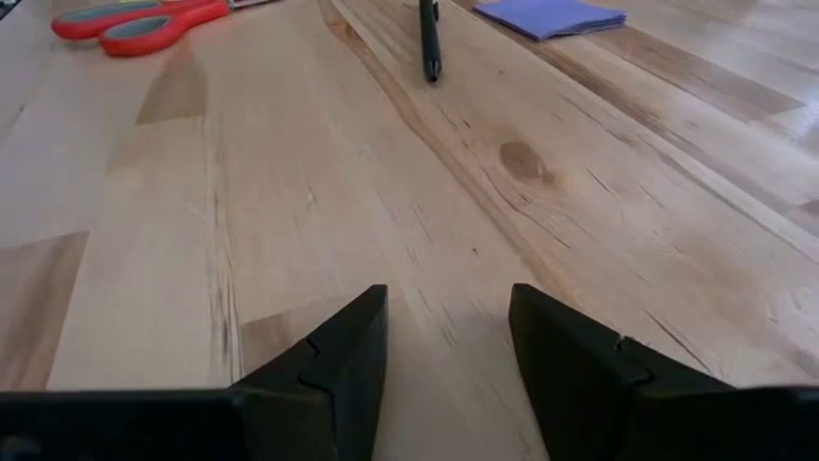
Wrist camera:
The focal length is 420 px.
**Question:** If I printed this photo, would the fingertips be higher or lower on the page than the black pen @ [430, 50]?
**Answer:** Lower

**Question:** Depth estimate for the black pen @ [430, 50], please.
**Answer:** 23.0 cm

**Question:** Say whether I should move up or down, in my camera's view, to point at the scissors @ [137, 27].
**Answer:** Up

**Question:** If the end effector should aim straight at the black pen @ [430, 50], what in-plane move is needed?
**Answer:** Left by 0.4 cm; up by 6.9 cm

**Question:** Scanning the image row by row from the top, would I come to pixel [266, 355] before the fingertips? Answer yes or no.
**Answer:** No

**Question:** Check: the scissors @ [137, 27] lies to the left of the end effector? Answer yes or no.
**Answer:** Yes

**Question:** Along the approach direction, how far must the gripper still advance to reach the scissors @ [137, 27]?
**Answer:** 18.6 cm

